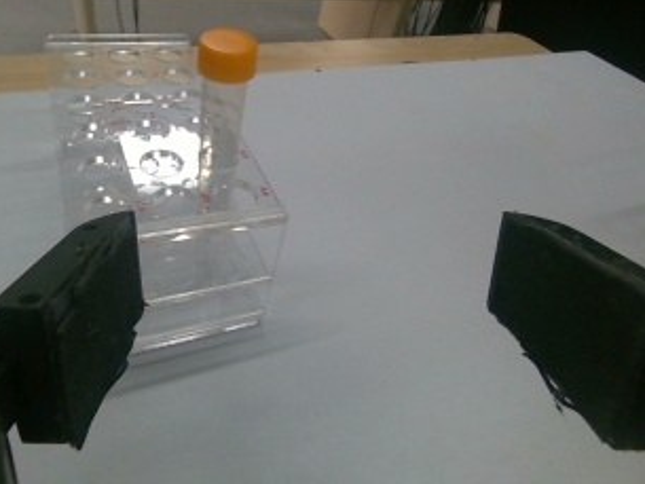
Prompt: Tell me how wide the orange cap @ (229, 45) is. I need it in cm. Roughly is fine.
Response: about 2 centimeters

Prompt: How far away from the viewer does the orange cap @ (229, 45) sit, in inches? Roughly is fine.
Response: about 6 inches

